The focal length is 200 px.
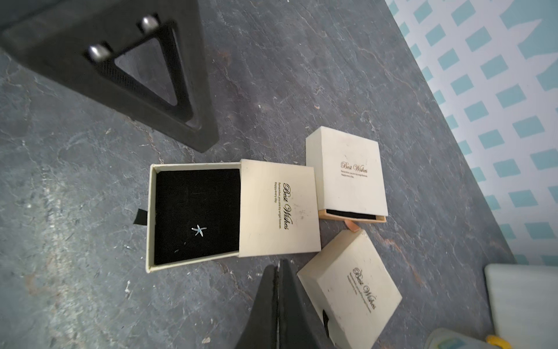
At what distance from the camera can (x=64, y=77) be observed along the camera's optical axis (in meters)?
0.071

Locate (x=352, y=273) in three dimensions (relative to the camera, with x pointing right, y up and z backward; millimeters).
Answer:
(77, -96, -193)

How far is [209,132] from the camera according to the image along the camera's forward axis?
0.126m

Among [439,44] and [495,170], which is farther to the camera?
[439,44]

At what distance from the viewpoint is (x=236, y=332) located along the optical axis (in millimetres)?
172

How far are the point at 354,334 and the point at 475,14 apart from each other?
57.8 centimetres

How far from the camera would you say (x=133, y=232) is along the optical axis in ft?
0.536

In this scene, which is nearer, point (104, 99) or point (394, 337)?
point (104, 99)

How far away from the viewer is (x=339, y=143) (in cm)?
23.6

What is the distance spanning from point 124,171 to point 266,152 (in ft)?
0.455

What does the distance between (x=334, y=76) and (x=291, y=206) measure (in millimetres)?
236

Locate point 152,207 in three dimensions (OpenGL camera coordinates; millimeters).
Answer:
(-96, -28, -154)

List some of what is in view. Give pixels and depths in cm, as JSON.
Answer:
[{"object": "jewelry box", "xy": [278, 208], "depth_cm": 18.3}]

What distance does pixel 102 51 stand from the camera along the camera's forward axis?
2.93 inches

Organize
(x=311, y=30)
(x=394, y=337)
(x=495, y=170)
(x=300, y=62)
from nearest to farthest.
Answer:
(x=394, y=337) → (x=300, y=62) → (x=311, y=30) → (x=495, y=170)

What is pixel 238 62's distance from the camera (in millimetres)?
255

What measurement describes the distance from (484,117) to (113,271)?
25.50 inches

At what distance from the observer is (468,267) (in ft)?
1.055
